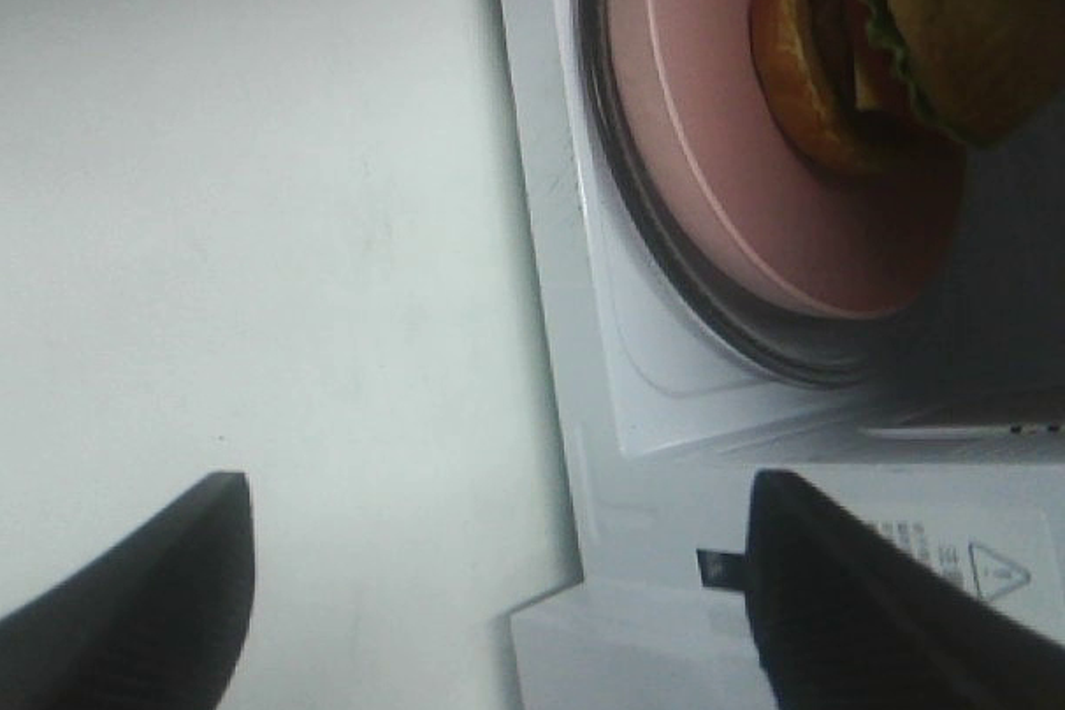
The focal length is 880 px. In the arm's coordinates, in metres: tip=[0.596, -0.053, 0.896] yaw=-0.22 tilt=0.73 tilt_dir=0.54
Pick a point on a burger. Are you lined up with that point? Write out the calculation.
Burger: pixel (925, 20)
Spot straight below the gripper: (186, 464)
Error right in the image ≈ 0.206 m
Error up in the image ≈ 0.146 m
Image right, in the arm's axes = (cos(yaw), sin(yaw)) = (cos(-0.22), sin(-0.22)) = (0.976, -0.218)
Image up, in the arm's axes = (-sin(yaw), cos(yaw)) = (0.218, 0.976)
Move = error right × image right + error up × image up = 0.206 × (0.976, -0.218) + 0.146 × (0.218, 0.976) = (0.233, 0.098) m
Goal = tip + move = (0.596, -0.053) + (0.233, 0.098) = (0.829, 0.045) m
Length of the move = √(0.233² + 0.098²) = 0.253 m
Lined up (within 0.02 m)? 0.253 ≥ 0.02, so no
